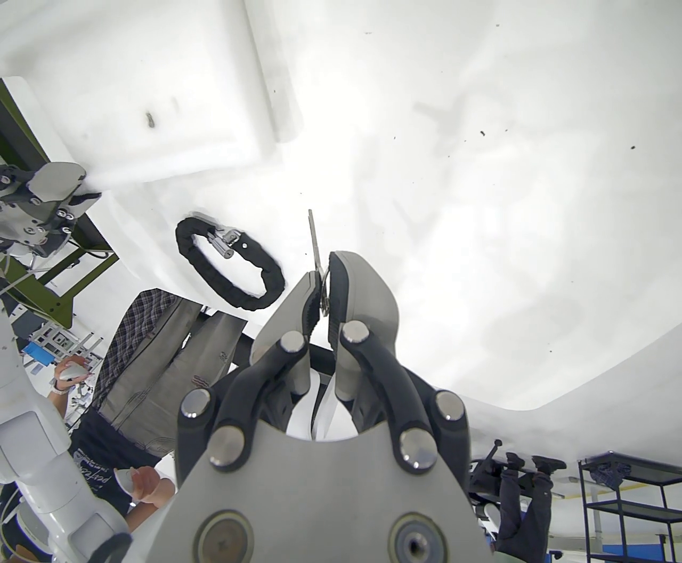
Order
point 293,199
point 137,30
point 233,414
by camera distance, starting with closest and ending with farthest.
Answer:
point 233,414
point 137,30
point 293,199

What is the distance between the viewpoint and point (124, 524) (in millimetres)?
460

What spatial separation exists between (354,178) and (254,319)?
44.1 centimetres

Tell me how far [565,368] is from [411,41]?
0.456m

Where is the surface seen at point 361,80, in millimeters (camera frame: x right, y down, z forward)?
(25, -162, 206)

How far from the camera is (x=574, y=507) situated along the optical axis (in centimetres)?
267.2

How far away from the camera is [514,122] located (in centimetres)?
18.8

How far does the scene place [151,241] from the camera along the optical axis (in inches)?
20.35

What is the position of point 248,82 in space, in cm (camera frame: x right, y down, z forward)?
(-7.3, -16.7, 21.4)

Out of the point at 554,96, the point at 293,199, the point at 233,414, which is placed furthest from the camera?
the point at 293,199

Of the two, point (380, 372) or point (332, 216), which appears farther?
point (332, 216)

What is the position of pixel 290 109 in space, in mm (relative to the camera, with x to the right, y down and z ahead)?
(-41, -160, 242)

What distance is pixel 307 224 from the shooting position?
1.110ft

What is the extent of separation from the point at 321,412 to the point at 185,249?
512mm

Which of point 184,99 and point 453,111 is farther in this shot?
point 184,99

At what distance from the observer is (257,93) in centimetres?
22.2

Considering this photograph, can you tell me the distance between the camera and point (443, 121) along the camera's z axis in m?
0.206

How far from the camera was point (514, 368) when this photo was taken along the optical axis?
39.0 centimetres

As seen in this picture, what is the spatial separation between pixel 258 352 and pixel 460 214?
0.810ft

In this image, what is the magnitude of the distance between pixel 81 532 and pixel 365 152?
0.765m

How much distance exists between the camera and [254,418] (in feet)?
0.208
